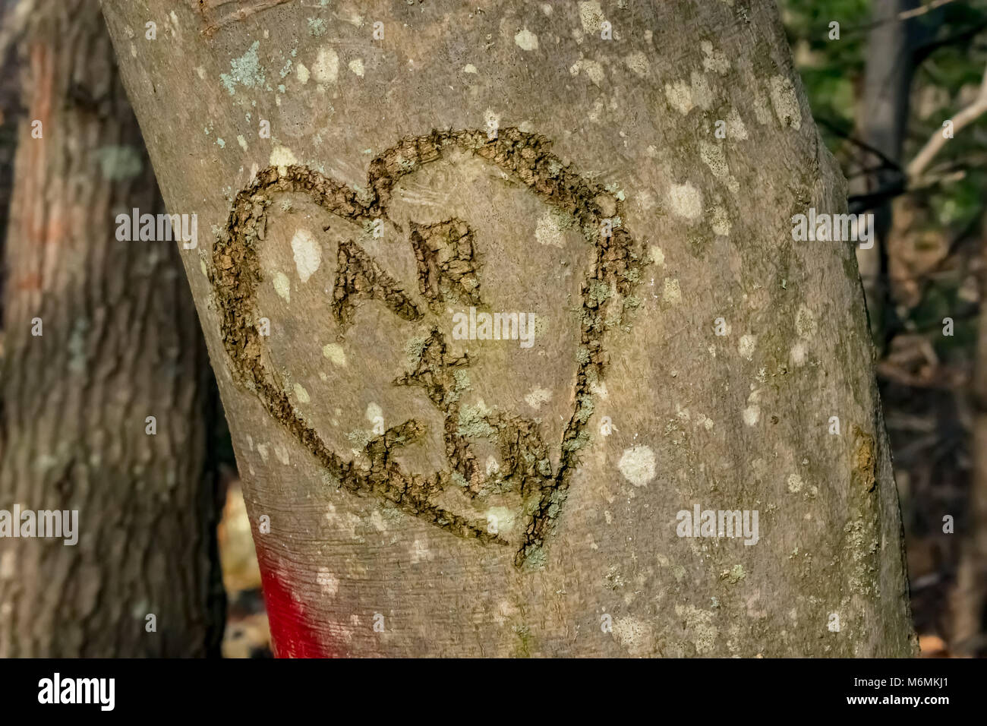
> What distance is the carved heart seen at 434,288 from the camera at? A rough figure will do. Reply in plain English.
Around 56 cm.
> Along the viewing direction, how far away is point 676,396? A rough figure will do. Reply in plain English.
Looks like 56 cm.
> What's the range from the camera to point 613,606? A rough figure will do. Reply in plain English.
57 cm.
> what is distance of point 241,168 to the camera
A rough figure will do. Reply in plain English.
Maybe 57 cm.
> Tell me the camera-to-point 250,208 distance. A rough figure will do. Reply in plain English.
58 cm from the camera.
